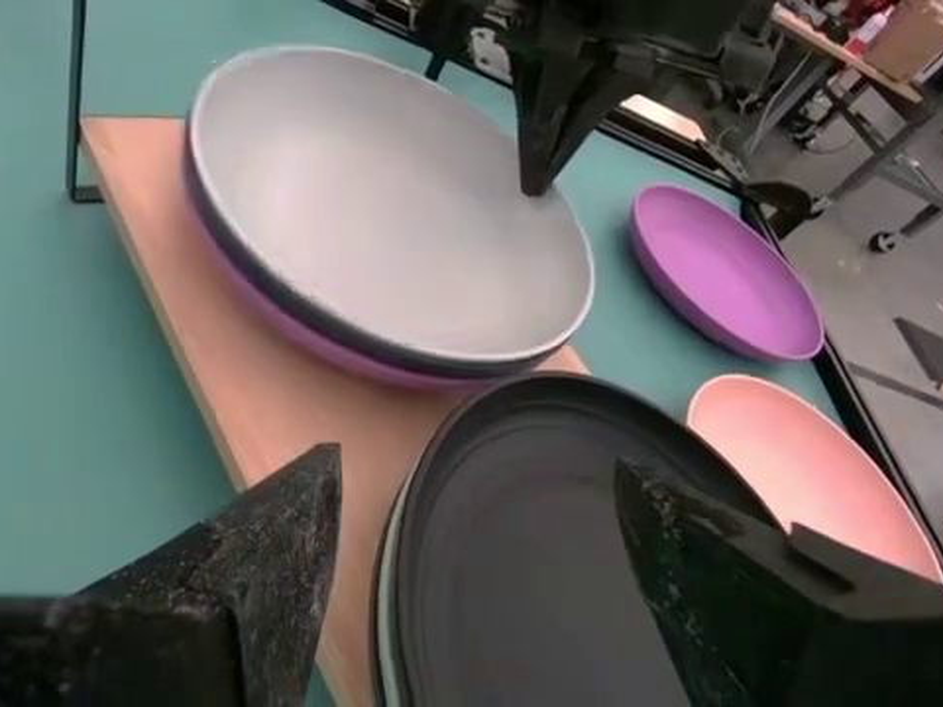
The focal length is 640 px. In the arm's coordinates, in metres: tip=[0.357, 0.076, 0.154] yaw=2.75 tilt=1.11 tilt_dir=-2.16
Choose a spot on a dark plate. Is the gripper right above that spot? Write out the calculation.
Dark plate: at (525, 619)
Spot straight below the gripper: (271, 689)
Gap right in the image: about 0.069 m
Gap up in the image: about 0.013 m
Image right, in the arm's axes = (cos(yaw), sin(yaw)) = (cos(2.75), sin(2.75)) = (-0.924, 0.382)
Image up, in the arm's axes = (-sin(yaw), cos(yaw)) = (-0.382, -0.924)
Move = gap right * image right + gap up * image up = 0.069 * (-0.924, 0.382) + 0.013 * (-0.382, -0.924) = (-0.069, 0.014) m
New position = tip + move = (0.357, 0.076) + (-0.069, 0.014) = (0.288, 0.090) m
Distance to move = sqrt((-0.069)^2 + 0.014^2) = 0.070 m
Lined up (within 0.02 m)? 0.070 >= 0.02, so no
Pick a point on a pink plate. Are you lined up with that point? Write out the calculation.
Pink plate: at (822, 484)
Spot straight below the gripper: (271, 689)
Gap right in the image: about 0.360 m
Gap up in the image: about 0.160 m
Image right, in the arm's axes = (cos(yaw), sin(yaw)) = (cos(2.75), sin(2.75)) = (-0.924, 0.382)
Image up, in the arm's axes = (-sin(yaw), cos(yaw)) = (-0.382, -0.924)
Move = gap right * image right + gap up * image up = 0.360 * (-0.924, 0.382) + 0.160 * (-0.382, -0.924) = (-0.394, -0.010) m
New position = tip + move = (0.357, 0.076) + (-0.394, -0.010) = (-0.037, 0.066) m
Distance to move = sqrt((-0.394)^2 + (-0.010)^2) = 0.394 m
Lined up (within 0.02 m)? 0.394 >= 0.02, so no
